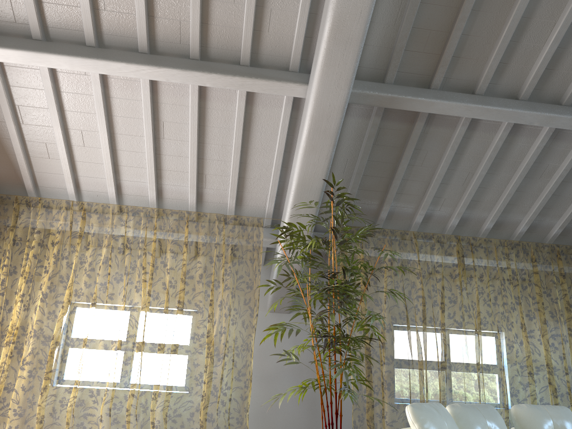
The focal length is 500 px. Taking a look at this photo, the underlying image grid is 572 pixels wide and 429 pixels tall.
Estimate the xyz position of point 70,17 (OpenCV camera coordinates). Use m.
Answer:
(-1.75, -1.60, 4.01)

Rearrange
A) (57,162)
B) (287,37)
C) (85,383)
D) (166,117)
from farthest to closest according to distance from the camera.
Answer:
(85,383)
(57,162)
(166,117)
(287,37)

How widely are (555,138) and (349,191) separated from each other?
211 centimetres

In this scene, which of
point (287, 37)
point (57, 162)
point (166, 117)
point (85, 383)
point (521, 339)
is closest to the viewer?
point (287, 37)

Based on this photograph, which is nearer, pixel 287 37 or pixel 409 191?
pixel 287 37

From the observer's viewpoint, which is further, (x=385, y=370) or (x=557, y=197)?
(x=385, y=370)

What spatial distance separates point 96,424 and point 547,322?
404 inches

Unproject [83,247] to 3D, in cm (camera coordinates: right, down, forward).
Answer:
(-551, 89, 1347)

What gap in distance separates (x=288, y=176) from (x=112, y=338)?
8756 mm

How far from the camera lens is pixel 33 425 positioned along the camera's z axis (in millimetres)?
11930

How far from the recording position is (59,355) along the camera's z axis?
12044mm

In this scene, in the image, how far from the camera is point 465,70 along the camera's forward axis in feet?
14.4

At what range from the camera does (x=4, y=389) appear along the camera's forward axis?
12378 mm

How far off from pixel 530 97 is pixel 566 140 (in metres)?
0.73

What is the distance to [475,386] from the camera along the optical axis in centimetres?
980

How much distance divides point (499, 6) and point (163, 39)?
9.08 ft

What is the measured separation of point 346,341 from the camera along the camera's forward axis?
4.03 metres

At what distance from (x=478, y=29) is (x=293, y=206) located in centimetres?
221

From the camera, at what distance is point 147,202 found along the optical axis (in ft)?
18.1

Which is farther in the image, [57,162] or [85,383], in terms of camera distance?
[85,383]

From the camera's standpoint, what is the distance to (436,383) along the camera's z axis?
32.2 feet

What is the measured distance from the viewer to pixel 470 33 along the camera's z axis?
416 centimetres

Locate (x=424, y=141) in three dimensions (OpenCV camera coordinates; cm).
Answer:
(138, -73, 495)
